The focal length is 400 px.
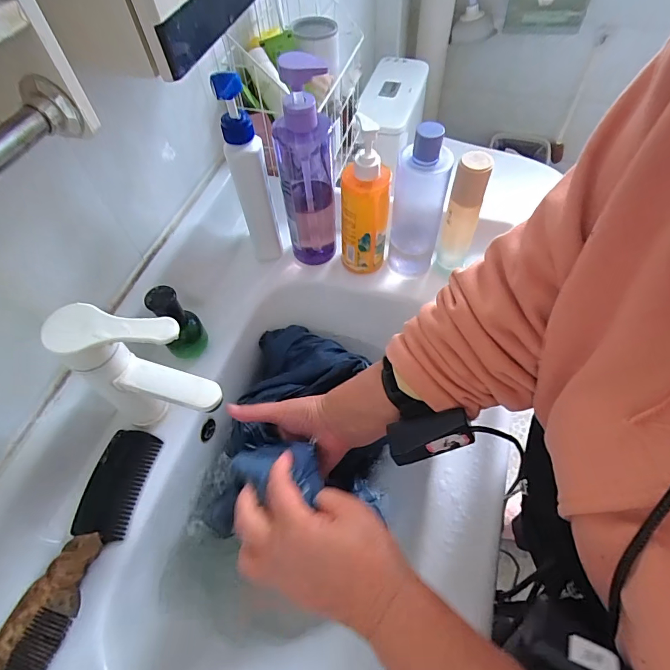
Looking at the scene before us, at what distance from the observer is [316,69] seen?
0.40 meters

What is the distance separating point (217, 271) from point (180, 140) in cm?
18.0

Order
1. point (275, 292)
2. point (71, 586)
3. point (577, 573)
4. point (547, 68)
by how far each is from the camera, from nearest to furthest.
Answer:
point (577, 573), point (71, 586), point (275, 292), point (547, 68)

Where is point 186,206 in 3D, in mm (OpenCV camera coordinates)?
(-214, -185, 583)

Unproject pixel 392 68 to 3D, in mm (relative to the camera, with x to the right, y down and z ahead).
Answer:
(168, -773, 1172)

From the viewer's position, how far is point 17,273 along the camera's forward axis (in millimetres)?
377

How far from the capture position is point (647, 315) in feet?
0.67

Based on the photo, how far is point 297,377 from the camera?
0.52m

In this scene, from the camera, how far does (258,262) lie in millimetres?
614

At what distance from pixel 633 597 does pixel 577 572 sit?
100mm

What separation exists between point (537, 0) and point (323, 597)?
1.63 meters

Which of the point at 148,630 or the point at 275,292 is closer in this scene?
the point at 148,630

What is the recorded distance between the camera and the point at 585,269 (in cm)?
23.0

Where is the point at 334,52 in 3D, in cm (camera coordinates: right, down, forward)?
(-0.1, -45.7, 65.5)

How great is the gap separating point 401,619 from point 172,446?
0.33 m

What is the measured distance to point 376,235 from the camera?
0.54m

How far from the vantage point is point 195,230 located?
22.94 inches

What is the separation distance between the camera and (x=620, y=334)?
0.720 feet

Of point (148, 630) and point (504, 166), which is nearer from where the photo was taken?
point (148, 630)

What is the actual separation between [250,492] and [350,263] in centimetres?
35.5

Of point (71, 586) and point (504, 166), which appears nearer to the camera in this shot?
point (71, 586)

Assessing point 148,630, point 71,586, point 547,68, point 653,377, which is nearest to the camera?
point 653,377

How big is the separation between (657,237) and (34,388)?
52.7 centimetres
